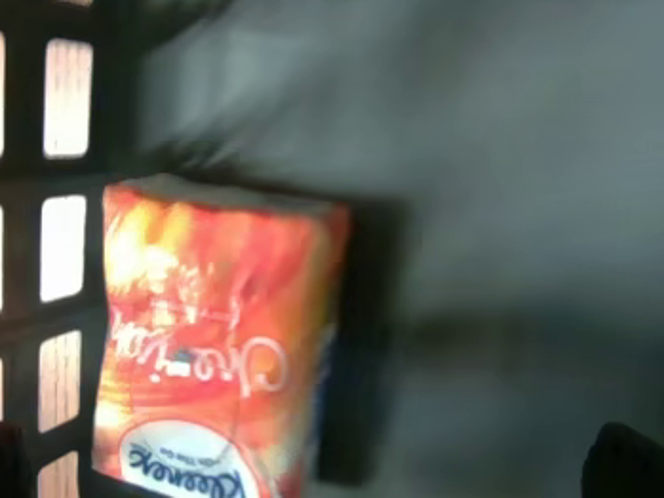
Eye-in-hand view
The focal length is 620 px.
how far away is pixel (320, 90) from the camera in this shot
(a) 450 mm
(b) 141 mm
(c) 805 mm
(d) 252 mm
b
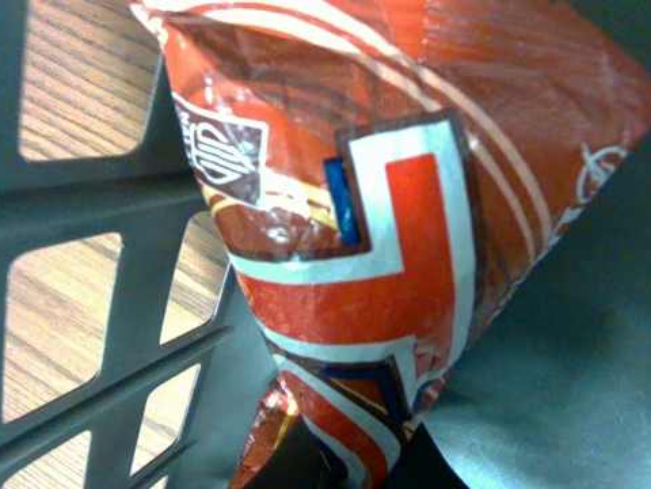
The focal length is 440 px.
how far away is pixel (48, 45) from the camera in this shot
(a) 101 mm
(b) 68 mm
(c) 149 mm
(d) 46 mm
c
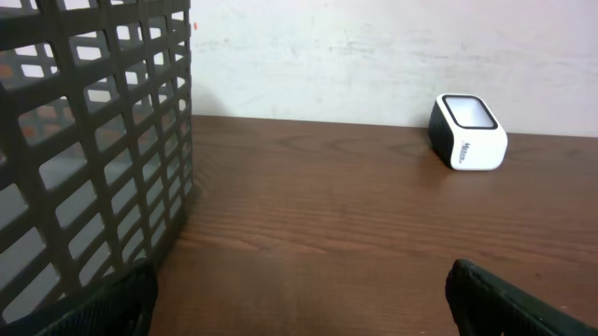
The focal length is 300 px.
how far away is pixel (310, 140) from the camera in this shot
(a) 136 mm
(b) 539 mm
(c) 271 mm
b
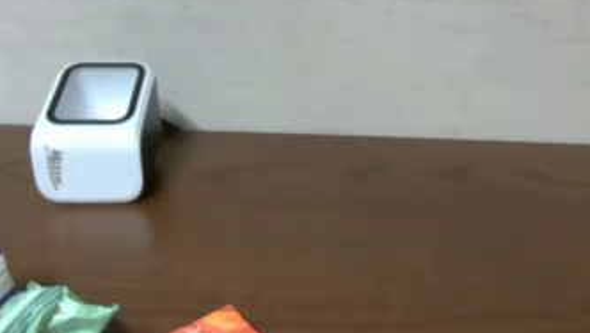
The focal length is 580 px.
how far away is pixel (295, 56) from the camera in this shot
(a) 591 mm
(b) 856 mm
a
